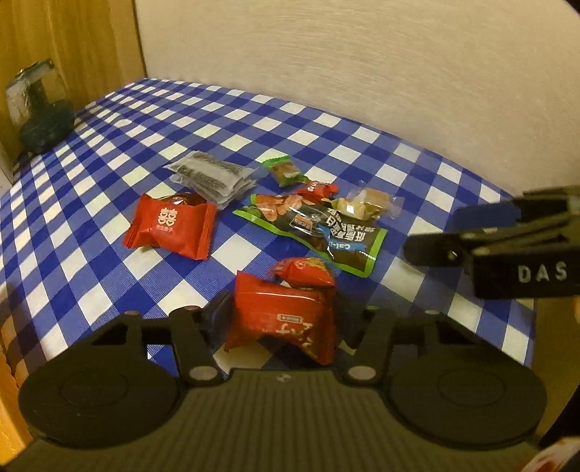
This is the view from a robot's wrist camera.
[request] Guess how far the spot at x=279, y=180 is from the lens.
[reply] That's 9.5 in.
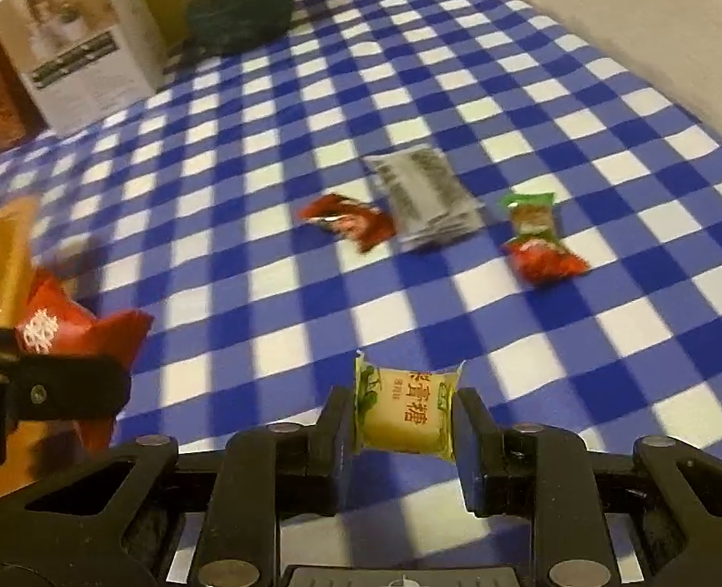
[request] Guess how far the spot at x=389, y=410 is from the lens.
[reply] That's 5.8 in.
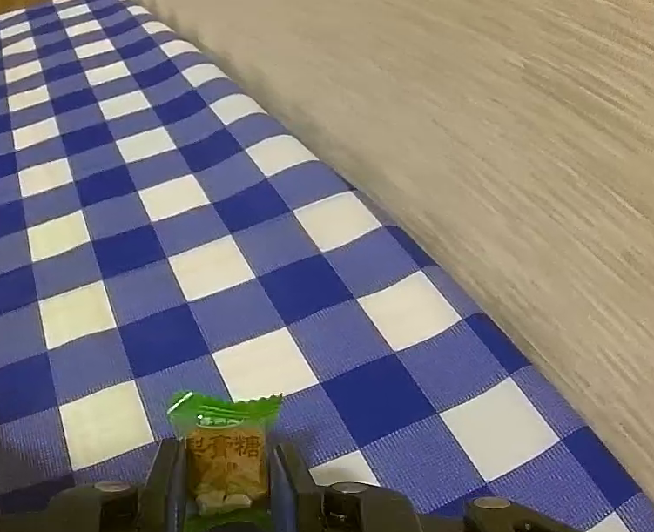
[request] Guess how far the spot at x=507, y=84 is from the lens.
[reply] That's 7.2 in.
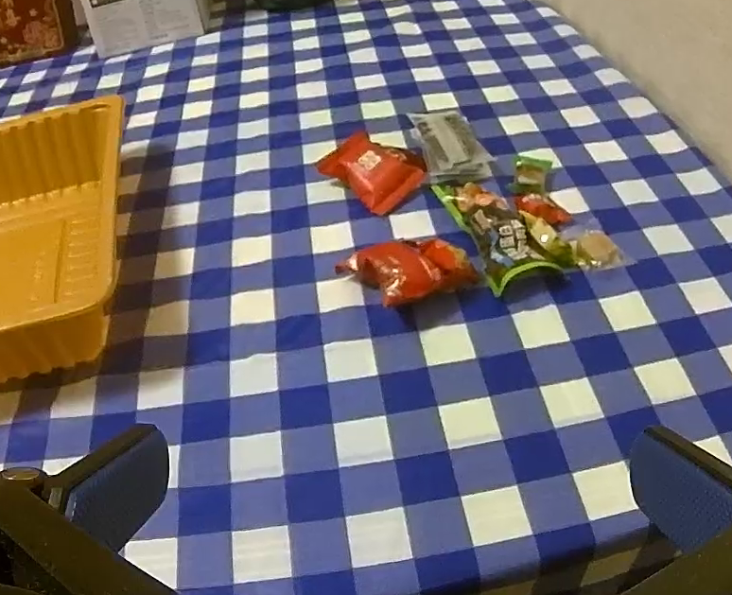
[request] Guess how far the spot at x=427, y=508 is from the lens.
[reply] That's 12.6 in.
